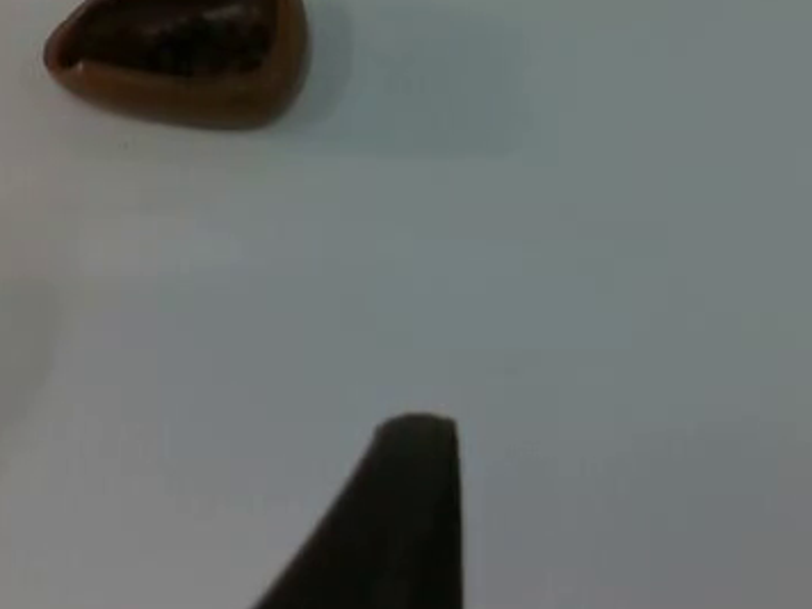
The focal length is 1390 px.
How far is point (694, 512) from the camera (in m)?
0.406
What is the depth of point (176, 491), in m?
0.416
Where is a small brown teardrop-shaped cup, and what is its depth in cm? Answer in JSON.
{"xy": [199, 42], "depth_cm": 52.5}
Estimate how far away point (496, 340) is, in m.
0.445
